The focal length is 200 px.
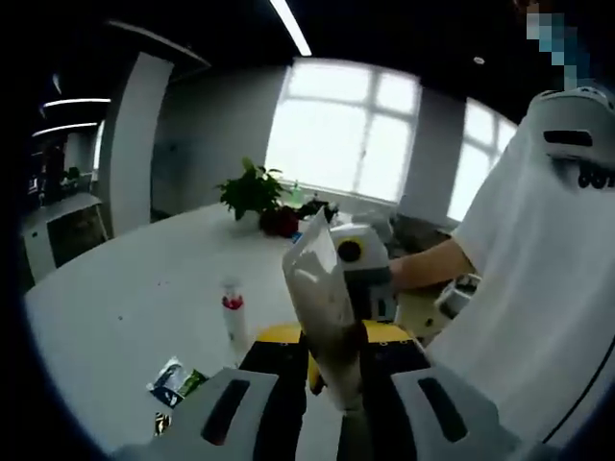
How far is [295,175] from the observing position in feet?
7.71

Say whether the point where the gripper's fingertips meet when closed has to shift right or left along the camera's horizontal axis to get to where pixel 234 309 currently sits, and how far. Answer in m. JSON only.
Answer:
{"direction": "left", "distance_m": 0.178}

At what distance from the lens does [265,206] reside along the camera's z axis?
101.4cm

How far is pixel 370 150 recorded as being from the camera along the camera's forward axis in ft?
7.11

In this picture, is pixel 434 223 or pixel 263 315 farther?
pixel 434 223

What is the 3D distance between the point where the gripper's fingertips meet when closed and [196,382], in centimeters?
36.5

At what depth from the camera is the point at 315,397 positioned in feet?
1.01

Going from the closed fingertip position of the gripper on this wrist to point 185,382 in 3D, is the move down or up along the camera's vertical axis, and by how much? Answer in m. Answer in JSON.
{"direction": "down", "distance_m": 0.231}

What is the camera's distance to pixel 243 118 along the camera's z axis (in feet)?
6.92

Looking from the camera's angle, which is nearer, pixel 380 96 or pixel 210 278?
pixel 210 278

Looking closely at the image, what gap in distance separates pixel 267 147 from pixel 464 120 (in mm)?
2498

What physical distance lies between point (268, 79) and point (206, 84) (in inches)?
41.90

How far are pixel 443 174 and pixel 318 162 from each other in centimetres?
149.6

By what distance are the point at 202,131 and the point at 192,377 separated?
299.0cm

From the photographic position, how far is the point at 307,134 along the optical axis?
218.3 centimetres

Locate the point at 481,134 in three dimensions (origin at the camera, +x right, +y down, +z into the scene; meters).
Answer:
(1.988, -1.321, 1.816)

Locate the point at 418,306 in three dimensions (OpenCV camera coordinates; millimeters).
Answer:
(954, 738, 1914)

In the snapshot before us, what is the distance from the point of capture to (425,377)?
0.170ft

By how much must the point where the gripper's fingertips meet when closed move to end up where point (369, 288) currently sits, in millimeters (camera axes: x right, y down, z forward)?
(46, 4, 82)

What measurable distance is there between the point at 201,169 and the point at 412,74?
3.02 metres

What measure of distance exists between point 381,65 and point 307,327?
275.0 centimetres

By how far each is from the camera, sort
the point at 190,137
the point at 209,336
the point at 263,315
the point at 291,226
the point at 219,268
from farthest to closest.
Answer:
the point at 190,137
the point at 291,226
the point at 219,268
the point at 263,315
the point at 209,336

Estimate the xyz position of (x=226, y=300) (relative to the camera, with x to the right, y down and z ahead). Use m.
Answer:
(-0.196, 0.122, 0.344)

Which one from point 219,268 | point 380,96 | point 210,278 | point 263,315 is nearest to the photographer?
point 263,315

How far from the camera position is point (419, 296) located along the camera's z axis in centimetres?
212.8

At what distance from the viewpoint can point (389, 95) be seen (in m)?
1.91

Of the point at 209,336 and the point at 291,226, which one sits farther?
the point at 291,226
